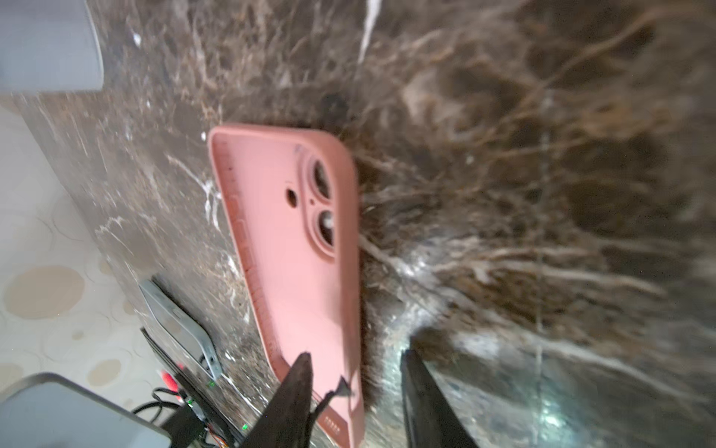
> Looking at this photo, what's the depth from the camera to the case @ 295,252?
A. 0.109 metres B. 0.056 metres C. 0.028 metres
A.
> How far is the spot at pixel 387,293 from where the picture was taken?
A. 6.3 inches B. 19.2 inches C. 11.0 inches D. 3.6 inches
D.
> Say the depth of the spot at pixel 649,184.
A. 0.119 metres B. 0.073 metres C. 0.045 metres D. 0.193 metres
C.
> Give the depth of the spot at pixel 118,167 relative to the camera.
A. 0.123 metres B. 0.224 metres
B.
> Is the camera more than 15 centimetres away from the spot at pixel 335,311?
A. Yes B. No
B.
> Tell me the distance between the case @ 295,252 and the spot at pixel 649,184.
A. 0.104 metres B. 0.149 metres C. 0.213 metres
A.
